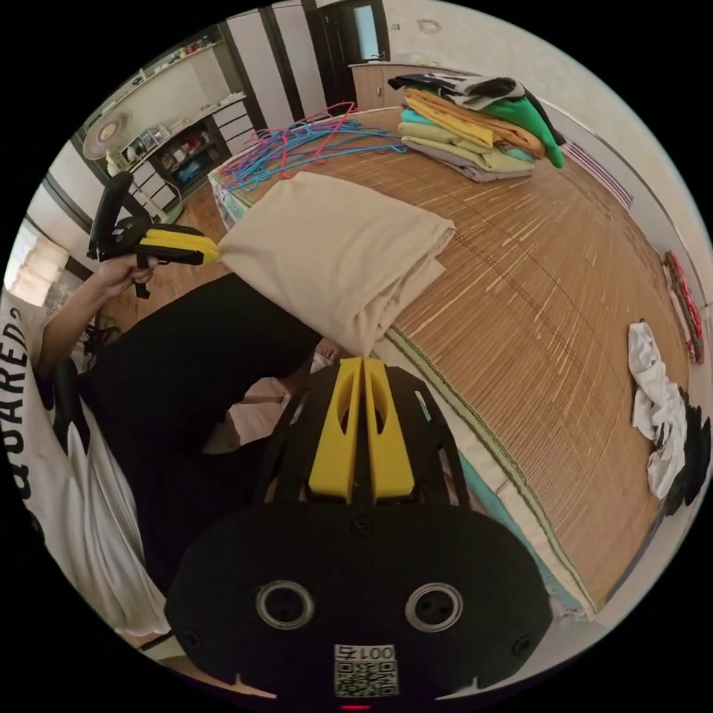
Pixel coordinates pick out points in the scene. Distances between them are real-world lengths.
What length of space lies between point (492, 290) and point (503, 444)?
216mm

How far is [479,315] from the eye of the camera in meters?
0.252

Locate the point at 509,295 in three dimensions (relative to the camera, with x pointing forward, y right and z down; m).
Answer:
(0.258, 0.232, -0.103)

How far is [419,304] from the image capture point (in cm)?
25.9

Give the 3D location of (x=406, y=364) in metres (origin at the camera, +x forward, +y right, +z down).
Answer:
(0.241, 0.058, 0.001)

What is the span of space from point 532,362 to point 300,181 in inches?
21.19

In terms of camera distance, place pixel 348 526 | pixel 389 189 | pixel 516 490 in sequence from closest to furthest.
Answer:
pixel 348 526, pixel 516 490, pixel 389 189

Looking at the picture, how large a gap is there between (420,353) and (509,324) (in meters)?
0.149

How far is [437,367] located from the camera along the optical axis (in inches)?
9.32

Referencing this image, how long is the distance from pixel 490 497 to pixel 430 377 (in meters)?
0.181

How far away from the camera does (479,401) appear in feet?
0.732

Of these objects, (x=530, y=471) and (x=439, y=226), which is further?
(x=439, y=226)

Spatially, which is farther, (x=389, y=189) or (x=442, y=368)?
(x=389, y=189)

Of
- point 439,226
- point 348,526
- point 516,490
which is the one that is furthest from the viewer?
point 439,226

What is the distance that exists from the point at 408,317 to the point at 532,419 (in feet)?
0.723

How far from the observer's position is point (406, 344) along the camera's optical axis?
0.245 m

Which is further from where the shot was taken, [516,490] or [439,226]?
[439,226]

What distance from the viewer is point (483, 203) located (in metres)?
0.321

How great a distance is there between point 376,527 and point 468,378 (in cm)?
22.9

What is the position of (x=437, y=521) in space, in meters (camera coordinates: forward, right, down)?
(0.044, 0.022, 0.043)

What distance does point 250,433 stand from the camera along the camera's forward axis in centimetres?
92.0

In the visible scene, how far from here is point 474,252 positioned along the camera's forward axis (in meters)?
0.281

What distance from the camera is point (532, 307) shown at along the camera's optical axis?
9.94 inches
